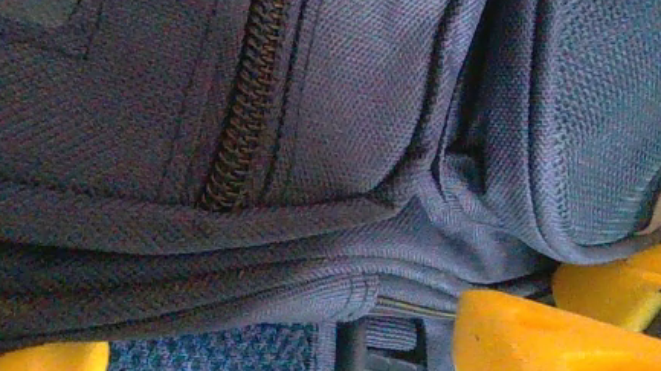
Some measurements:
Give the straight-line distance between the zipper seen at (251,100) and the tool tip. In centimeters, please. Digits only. 3.5
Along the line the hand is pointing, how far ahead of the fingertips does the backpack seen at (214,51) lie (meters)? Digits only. 0.010
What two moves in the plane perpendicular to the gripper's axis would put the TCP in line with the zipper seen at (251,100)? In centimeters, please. 0.4 left; 3.3 up
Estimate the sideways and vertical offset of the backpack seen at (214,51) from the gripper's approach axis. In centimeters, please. 0.9 left; 4.1 up
